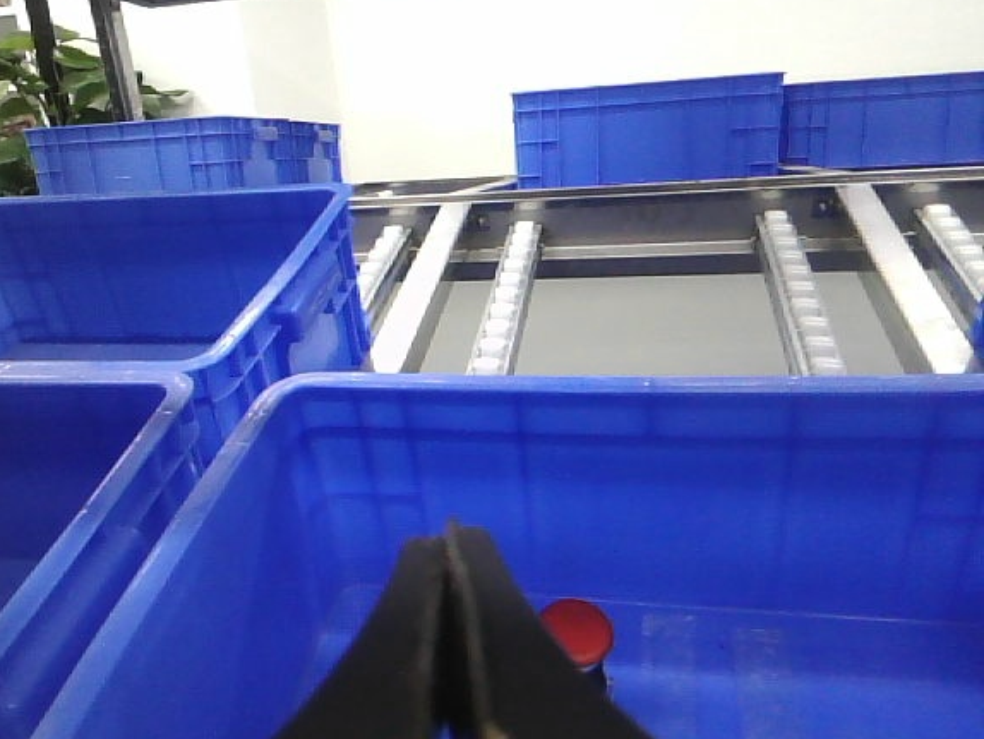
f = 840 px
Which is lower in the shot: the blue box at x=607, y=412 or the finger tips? The finger tips
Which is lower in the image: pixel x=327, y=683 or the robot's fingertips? Pixel x=327, y=683
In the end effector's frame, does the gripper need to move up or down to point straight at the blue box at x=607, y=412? Down
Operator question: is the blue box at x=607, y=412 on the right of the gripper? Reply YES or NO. YES
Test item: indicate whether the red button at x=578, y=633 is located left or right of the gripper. Right
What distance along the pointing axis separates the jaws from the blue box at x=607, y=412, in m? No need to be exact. 0.30 meters
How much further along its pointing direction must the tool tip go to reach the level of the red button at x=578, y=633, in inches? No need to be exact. 9 inches
